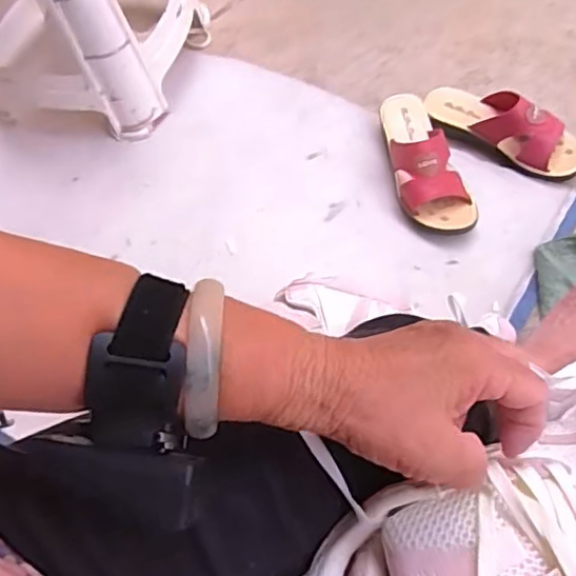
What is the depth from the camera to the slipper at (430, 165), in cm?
86.6
